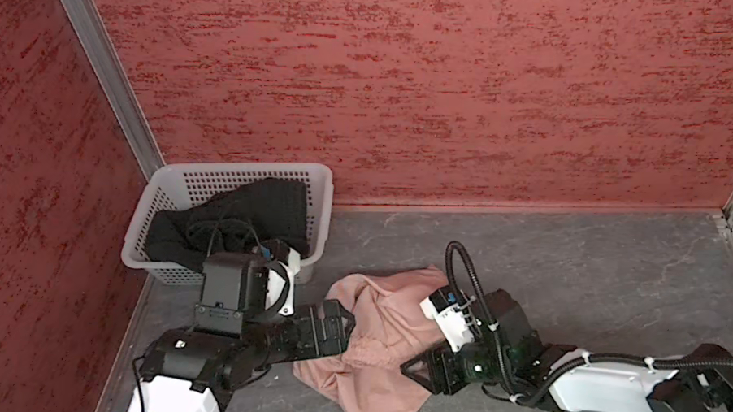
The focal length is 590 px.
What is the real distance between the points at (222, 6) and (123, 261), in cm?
45.5
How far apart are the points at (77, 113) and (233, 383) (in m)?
0.650
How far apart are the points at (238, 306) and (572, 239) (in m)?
0.776
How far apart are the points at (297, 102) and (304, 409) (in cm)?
54.4
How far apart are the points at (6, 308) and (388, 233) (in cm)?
65.2
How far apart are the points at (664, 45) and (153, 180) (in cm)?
96.2
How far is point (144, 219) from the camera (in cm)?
108.6
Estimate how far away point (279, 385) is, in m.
0.988
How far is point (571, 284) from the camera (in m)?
1.121
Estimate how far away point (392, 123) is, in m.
1.100
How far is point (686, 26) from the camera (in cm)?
95.0
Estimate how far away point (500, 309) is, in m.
0.748
